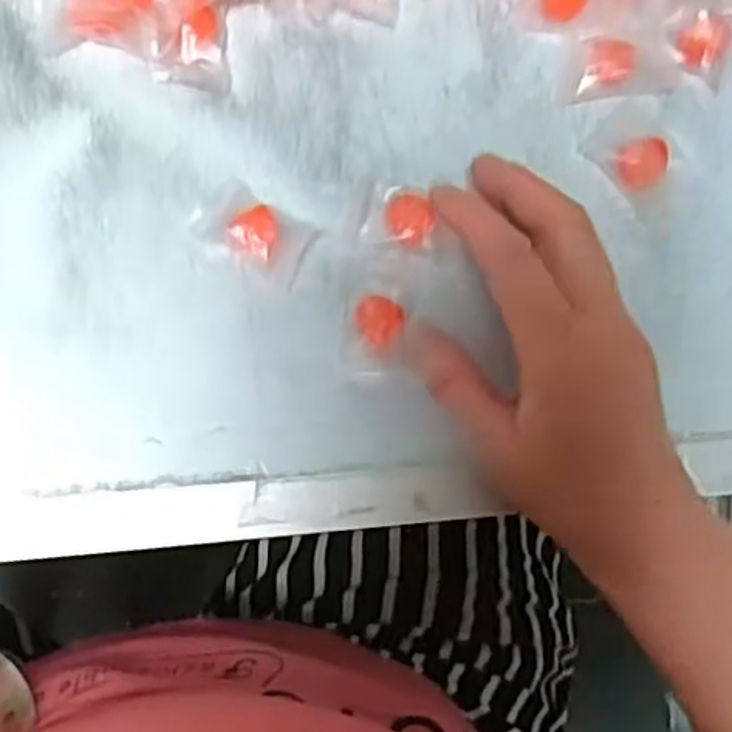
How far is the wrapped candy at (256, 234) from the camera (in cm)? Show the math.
Edges: (195, 212), (299, 275)
Physical span ≈ 5.2 cm
Span in the image = sqrt((299 - 195)^2 + (275 - 212)^2) = 122 px
Focal length ≈ 910 px
Depth = focal length * physical span / span in the image = 910 * 5.2 / 122 = 38.8 cm
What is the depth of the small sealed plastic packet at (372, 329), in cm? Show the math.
Edges: (374, 276), (364, 382)
Physical span ≈ 4.5 cm
Span in the image = sqrt((374 - 364)^2 + (382 - 276)^2) = 106 px
Depth = focal length * physical span / span in the image = 910 * 4.5 / 106 = 38.6 cm
